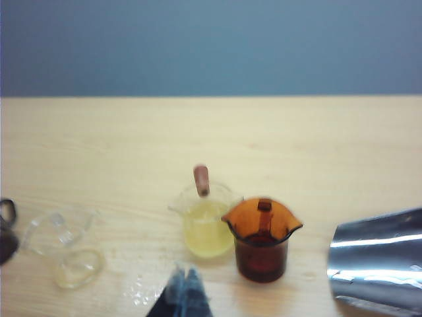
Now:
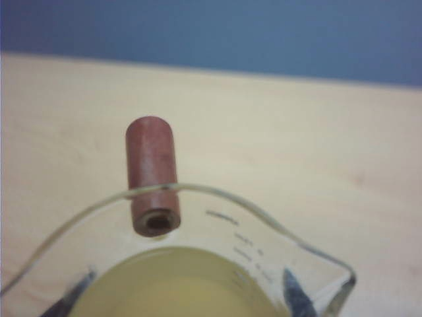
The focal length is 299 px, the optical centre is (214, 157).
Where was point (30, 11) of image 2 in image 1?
[49, 70]
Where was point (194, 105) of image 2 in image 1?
[167, 123]
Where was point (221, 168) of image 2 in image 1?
[184, 155]
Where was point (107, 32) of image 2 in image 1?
[106, 81]
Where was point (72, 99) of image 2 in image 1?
[91, 127]
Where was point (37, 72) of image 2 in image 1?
[61, 112]
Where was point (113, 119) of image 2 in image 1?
[120, 136]
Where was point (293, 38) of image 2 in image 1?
[225, 77]
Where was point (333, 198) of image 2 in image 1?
[240, 162]
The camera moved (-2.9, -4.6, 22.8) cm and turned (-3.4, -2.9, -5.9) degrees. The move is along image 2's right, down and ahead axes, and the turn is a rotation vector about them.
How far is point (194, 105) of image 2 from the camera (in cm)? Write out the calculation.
In image 1: (167, 123)
Lens distortion: small
With the camera's turn undone = (167, 123) rotated by (3.4, 2.9, 5.9) degrees = (187, 101)
Disparity in x = 187 - 194 = -7 px, too small to triangulate
Estimated depth ≈ 35.0 cm
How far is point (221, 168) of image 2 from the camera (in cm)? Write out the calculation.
In image 1: (184, 155)
Lens distortion: small
With the camera's turn undone = (184, 155) rotated by (3.4, 2.9, 5.9) degrees = (200, 135)
Disparity in y = 135 - 168 = -33 px
Pixels from centre = 135 - 157 = -22 px
Depth = (focal length * move down - pixels from centre * move ahead) / disparity = (299 * (-4.6) - (-22) * 22.8) / (-33) = (-1375.4 - (-501.6)) / (-33) = -873.8 / (-33) = 26.5 cm
